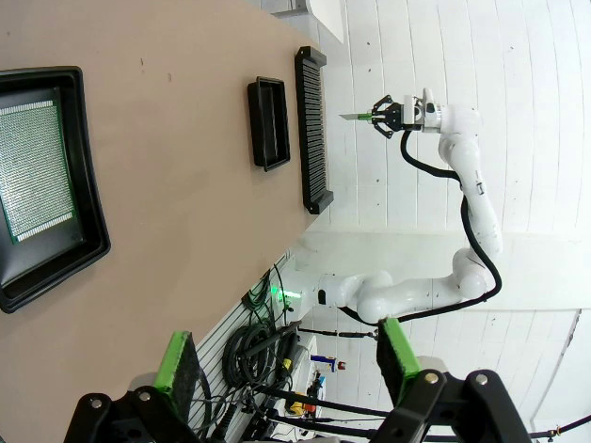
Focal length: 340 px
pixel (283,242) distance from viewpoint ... 84 cm
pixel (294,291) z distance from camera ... 115 cm
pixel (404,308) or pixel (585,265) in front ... pixel (404,308)
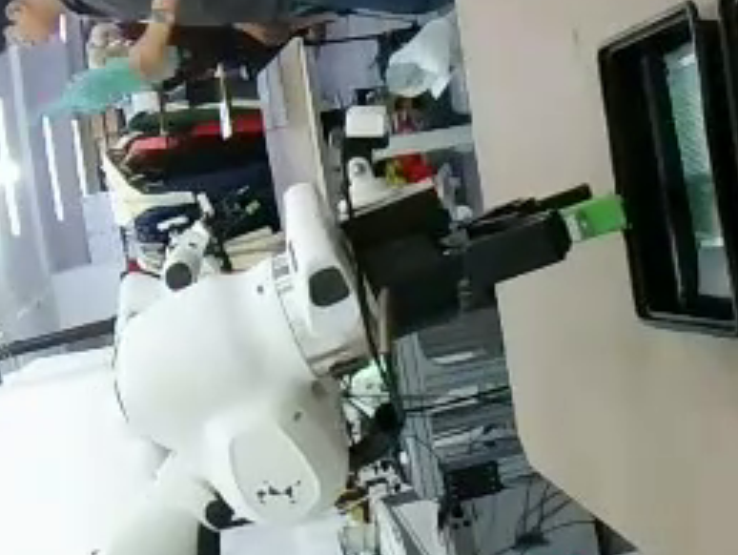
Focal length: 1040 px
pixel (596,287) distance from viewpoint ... 82 cm
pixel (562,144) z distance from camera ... 84 cm
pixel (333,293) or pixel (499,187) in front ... pixel (333,293)
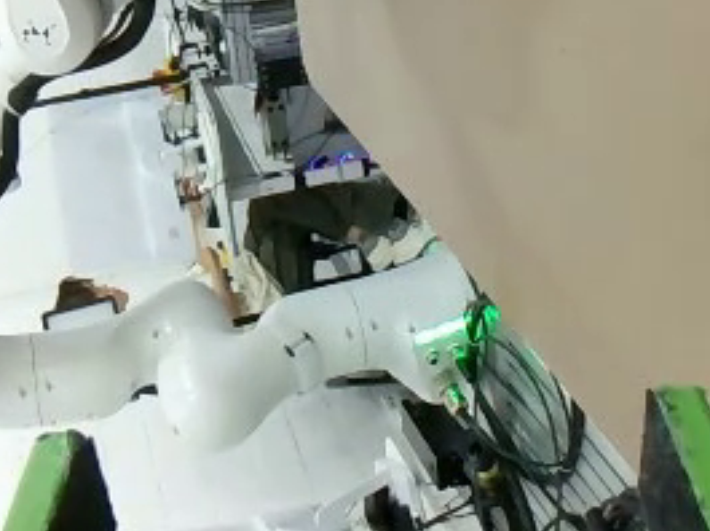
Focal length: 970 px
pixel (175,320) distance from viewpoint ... 113 cm
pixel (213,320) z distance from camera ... 113 cm
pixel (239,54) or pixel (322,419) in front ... pixel (239,54)
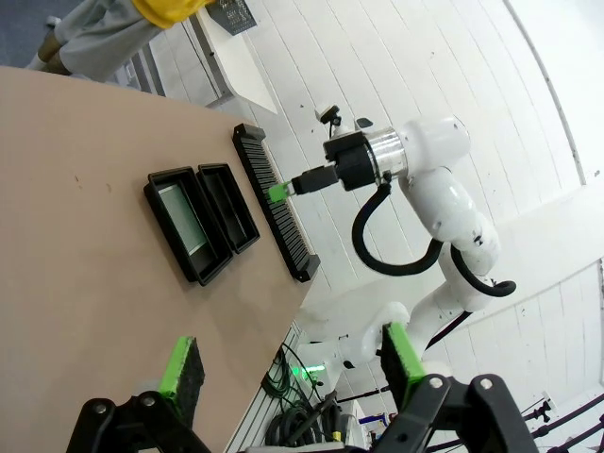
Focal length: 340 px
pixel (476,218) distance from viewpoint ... 52 cm
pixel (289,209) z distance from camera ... 112 cm
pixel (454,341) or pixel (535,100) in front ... pixel (535,100)
